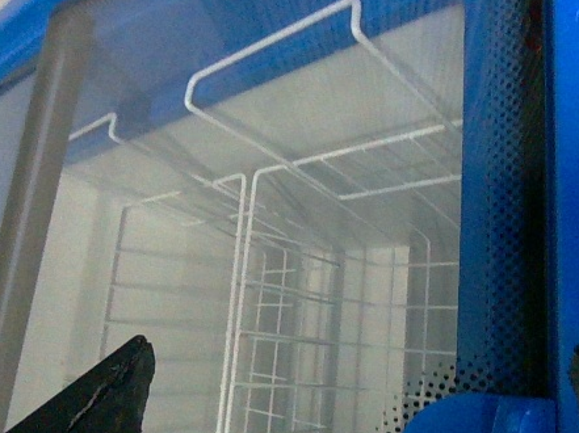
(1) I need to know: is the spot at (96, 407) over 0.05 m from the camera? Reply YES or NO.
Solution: YES
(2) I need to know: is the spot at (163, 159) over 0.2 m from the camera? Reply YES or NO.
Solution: YES
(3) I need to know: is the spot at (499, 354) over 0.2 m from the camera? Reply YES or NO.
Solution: NO
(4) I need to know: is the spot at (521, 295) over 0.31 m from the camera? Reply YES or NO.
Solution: NO
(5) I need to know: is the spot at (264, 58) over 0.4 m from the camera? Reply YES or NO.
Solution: NO
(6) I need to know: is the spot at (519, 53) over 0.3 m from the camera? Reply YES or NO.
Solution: NO
